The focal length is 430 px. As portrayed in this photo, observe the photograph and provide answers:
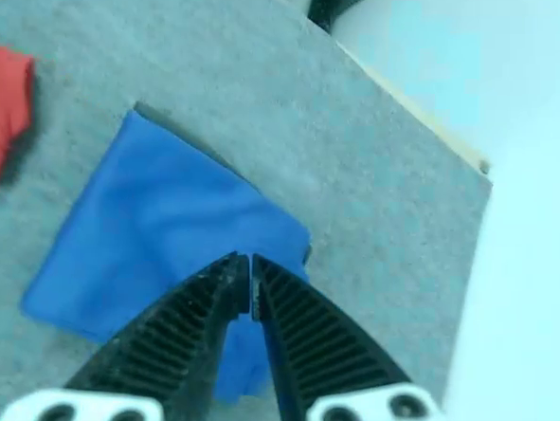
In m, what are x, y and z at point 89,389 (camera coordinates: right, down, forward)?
(-0.035, 0.033, 0.079)

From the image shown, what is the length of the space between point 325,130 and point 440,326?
257 mm

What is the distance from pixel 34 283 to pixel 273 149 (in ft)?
0.751

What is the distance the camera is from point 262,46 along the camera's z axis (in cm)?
40.9

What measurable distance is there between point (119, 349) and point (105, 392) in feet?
0.039

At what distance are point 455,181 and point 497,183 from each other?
0.204ft

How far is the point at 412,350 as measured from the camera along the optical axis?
465mm

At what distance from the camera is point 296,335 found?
9.9 cm

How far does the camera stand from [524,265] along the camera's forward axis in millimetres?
482

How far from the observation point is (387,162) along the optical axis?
0.477 metres

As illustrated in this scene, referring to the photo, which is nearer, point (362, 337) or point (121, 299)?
point (362, 337)

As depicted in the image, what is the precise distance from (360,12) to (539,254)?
0.752 m

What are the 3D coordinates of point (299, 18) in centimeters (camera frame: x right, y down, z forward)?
(2.0, -19.4, 43.6)

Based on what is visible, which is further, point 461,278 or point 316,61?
point 461,278

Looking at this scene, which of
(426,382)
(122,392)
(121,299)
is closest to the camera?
(122,392)

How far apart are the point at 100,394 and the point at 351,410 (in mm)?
45

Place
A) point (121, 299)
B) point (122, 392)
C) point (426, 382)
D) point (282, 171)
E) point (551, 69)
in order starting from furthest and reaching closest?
point (551, 69)
point (426, 382)
point (282, 171)
point (121, 299)
point (122, 392)

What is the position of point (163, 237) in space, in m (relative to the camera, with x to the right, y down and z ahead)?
(-0.078, 0.018, 0.287)

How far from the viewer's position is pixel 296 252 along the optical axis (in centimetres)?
33.9

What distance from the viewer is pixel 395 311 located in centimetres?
45.9

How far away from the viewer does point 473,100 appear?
63.4 cm

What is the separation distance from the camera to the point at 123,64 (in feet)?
1.113

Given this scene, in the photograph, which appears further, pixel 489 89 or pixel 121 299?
pixel 489 89
